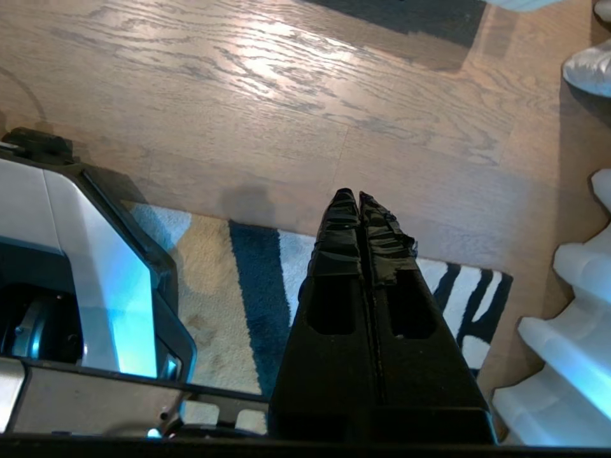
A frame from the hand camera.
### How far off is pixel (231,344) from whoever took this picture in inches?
31.9 in

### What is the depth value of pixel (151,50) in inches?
26.2 in

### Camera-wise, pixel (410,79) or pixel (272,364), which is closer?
pixel (410,79)

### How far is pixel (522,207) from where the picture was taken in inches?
31.6 in

